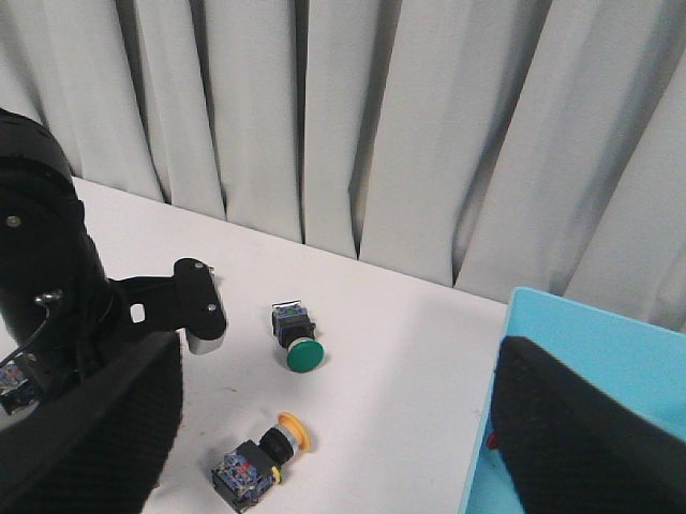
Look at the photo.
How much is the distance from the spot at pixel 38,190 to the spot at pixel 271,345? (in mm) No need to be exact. 352 mm
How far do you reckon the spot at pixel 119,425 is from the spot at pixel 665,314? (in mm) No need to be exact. 634 mm
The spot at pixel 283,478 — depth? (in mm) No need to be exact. 440 mm
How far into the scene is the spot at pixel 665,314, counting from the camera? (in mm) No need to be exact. 582 mm
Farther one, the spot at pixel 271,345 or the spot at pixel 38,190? the spot at pixel 271,345
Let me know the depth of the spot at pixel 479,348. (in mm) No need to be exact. 580 mm
